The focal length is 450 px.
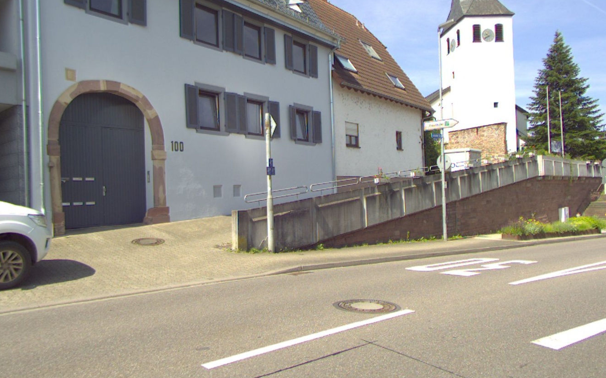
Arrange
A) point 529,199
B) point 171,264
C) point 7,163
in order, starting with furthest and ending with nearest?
point 529,199, point 7,163, point 171,264

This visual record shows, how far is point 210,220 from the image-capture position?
45.7 ft

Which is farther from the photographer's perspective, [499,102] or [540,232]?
[499,102]

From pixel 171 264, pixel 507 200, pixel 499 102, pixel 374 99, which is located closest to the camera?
pixel 171 264

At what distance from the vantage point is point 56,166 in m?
10.8

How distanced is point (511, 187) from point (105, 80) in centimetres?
2306

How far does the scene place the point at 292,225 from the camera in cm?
1205

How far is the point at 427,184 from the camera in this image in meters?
18.4

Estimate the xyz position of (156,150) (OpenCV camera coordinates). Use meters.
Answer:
(-4.43, -1.12, 13.25)

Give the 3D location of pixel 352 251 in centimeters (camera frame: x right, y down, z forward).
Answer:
(126, 157, 1187)

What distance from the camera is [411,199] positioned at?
56.5 feet

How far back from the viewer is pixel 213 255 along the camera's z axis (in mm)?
9722

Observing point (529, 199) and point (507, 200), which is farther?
point (529, 199)

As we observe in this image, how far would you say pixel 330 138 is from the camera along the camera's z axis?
20.7m

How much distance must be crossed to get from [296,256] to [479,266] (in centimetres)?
396

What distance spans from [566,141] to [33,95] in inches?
2093

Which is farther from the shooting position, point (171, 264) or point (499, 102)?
point (499, 102)

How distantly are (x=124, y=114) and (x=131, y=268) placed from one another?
20.8ft

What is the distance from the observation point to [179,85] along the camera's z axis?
14009 millimetres

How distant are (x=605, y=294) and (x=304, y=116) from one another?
46.5 ft

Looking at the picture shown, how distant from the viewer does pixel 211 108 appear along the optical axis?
15547 millimetres

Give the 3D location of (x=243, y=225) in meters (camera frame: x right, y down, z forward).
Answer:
(-1.45, 0.85, 10.71)

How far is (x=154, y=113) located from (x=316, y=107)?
8513 mm
